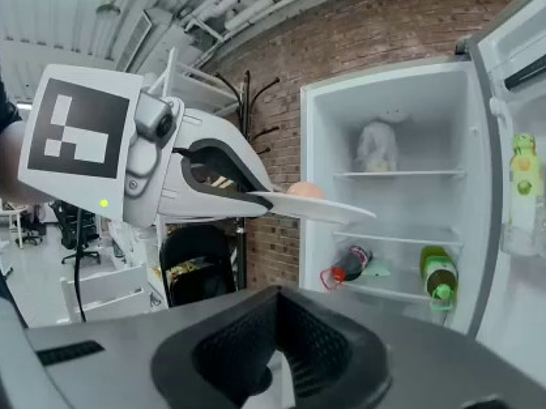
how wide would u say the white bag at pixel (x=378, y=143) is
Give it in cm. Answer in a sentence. The white bag at pixel (x=378, y=143) is roughly 14 centimetres across.
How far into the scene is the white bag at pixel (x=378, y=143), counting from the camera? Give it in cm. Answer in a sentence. In this image, the depth of the white bag at pixel (x=378, y=143) is roughly 66 centimetres.
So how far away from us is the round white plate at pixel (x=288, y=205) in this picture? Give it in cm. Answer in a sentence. Along the camera's viewing axis, the round white plate at pixel (x=288, y=205) is 20 centimetres out.
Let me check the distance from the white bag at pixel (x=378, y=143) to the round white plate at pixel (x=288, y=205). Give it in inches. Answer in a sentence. The round white plate at pixel (x=288, y=205) lies at a distance from the white bag at pixel (x=378, y=143) of about 24 inches.
